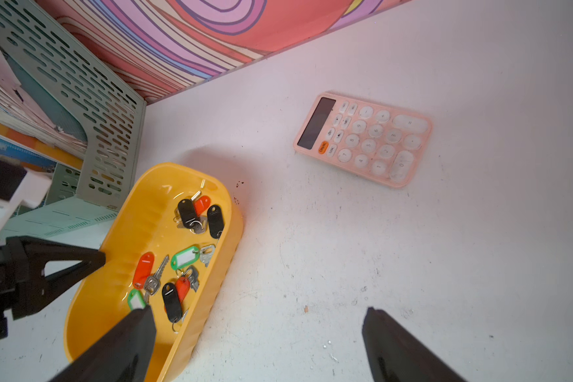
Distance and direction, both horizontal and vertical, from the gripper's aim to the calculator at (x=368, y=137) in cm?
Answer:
right 12.5 and up 2.9
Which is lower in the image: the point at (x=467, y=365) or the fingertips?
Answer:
The point at (x=467, y=365).
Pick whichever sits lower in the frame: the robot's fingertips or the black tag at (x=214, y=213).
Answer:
The robot's fingertips.
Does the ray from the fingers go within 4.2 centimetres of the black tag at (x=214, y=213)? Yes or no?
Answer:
No.
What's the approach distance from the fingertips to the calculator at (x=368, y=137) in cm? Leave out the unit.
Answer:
20.4
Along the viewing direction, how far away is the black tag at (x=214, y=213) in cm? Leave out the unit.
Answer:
32.5
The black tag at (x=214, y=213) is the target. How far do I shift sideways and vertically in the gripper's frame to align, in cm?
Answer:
left 7.2 and down 7.7
